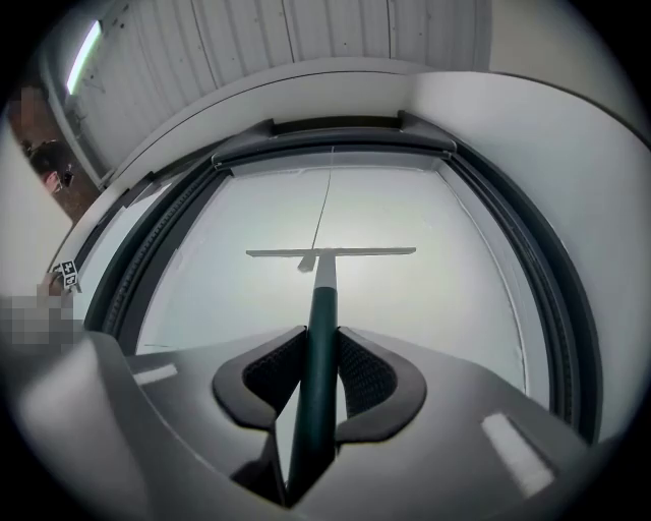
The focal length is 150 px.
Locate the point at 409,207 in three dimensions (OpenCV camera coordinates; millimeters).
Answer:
(191, -117, 322)

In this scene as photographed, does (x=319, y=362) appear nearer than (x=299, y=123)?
Yes

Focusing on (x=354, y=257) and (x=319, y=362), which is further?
(x=354, y=257)

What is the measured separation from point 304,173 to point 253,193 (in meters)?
0.17

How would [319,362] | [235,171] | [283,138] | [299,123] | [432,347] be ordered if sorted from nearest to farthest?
[319,362]
[432,347]
[283,138]
[235,171]
[299,123]

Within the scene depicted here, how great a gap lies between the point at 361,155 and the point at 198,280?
0.53 m

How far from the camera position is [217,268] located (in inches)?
10.65

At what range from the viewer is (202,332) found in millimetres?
198

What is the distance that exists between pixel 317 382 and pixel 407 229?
0.30 meters

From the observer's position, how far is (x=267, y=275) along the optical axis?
25.2cm

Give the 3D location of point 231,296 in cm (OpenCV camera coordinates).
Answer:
(-16.2, 6.6, 23.3)

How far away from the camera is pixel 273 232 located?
0.31 metres

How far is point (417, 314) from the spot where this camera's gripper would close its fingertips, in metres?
0.16

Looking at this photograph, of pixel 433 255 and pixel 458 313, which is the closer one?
pixel 458 313

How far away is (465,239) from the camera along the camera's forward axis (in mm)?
259

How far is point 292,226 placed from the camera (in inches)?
12.41

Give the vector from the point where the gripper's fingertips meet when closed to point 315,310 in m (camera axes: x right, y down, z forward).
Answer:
(-0.001, -0.014, 0.002)

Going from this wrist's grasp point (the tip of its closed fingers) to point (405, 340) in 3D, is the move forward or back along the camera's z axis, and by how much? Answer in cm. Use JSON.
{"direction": "forward", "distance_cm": 6.9}

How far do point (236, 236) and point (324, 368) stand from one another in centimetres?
33.0

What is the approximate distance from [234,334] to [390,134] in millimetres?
584

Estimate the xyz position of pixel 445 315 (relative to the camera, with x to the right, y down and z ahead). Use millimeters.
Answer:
(174, 86, 186)

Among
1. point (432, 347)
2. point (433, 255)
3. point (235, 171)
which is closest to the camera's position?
point (432, 347)

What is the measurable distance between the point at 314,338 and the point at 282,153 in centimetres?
48.9

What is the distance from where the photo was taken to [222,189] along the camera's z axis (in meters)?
0.45

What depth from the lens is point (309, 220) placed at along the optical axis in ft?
1.05

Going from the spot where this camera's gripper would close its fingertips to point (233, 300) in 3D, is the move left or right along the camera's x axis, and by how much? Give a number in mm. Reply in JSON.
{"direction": "left", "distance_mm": 149}

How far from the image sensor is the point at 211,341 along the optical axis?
0.623 ft
